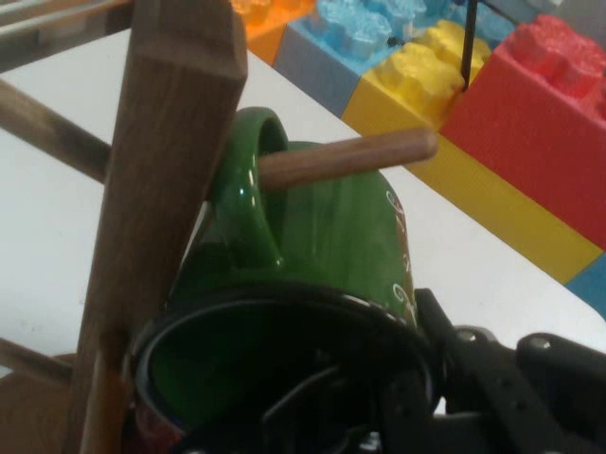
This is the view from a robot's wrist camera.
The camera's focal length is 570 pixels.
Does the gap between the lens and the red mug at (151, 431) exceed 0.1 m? yes
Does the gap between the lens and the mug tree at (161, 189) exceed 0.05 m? yes
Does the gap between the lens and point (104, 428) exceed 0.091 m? yes
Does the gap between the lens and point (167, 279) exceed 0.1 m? yes
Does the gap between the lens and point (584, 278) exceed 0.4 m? yes
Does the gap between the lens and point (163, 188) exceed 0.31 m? no
